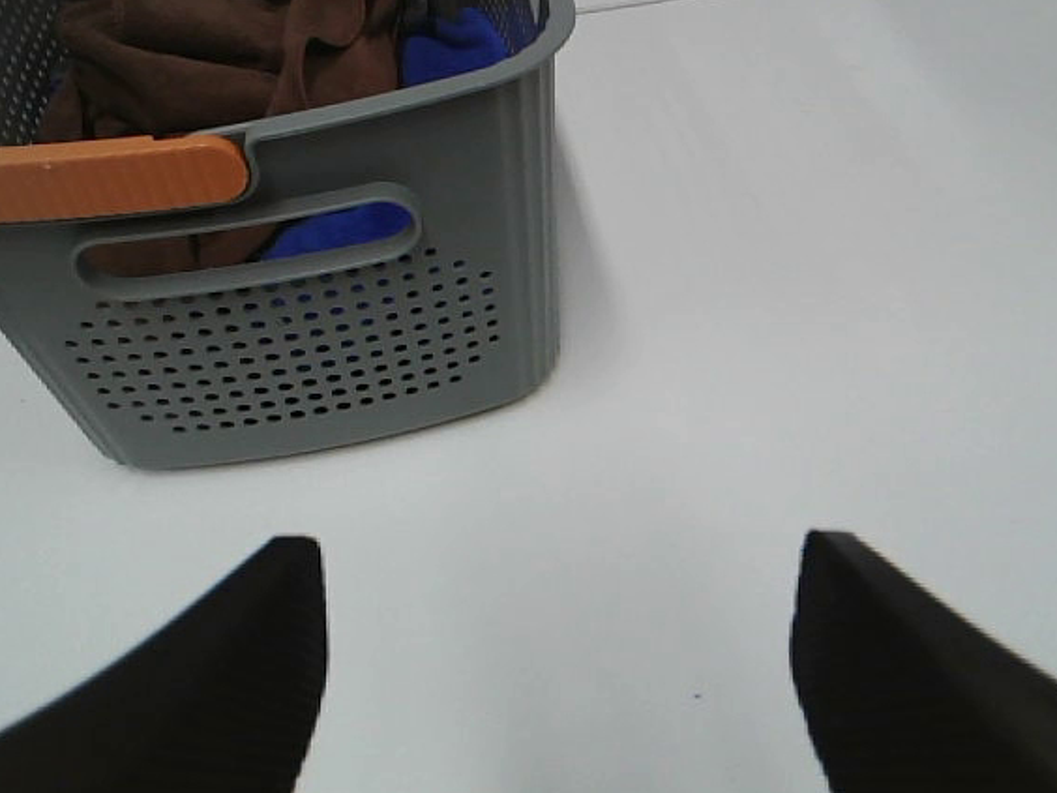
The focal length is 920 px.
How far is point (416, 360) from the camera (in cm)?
40.5
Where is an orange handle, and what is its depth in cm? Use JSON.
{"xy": [75, 180], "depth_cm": 29.1}
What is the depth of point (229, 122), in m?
0.435
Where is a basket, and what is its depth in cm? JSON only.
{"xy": [424, 327], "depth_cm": 39.0}
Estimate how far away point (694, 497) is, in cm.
42.0
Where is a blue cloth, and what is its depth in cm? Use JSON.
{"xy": [458, 45], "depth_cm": 57.7}
